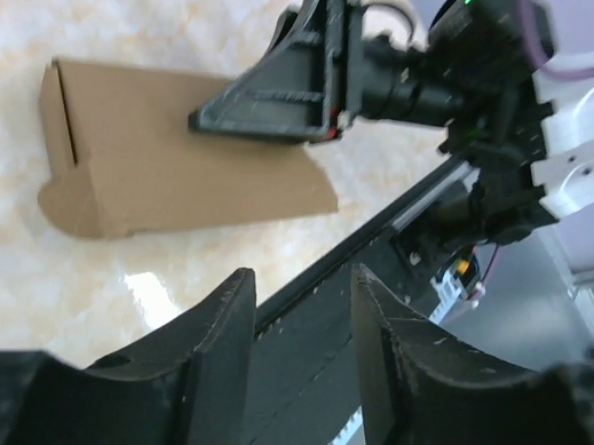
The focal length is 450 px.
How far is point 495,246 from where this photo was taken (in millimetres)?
661

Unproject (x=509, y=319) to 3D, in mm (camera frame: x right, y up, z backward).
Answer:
(300, -137, -625)

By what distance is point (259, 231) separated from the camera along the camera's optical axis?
1.358ft

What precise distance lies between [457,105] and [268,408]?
0.284 m

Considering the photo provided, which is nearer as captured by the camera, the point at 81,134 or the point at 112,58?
the point at 81,134

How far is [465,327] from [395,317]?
509mm

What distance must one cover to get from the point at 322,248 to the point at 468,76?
0.218m

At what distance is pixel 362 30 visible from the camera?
29.2 centimetres

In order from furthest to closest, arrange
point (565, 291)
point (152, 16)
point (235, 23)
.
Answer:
point (565, 291), point (235, 23), point (152, 16)

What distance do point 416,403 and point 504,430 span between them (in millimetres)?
20

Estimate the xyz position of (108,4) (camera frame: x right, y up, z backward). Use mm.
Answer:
(-163, 189, -382)

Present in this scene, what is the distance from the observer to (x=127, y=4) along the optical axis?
15.50 inches

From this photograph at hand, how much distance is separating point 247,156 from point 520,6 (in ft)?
0.648

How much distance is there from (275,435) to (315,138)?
237 mm

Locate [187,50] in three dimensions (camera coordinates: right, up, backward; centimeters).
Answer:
(-10.4, 16.2, -42.0)

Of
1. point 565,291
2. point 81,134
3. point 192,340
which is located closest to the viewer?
point 192,340

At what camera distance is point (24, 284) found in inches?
11.37

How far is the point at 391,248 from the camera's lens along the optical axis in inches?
20.32

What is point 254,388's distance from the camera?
0.364m

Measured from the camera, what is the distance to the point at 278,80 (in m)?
0.285

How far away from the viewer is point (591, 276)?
2.510 feet

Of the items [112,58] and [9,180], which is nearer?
[9,180]
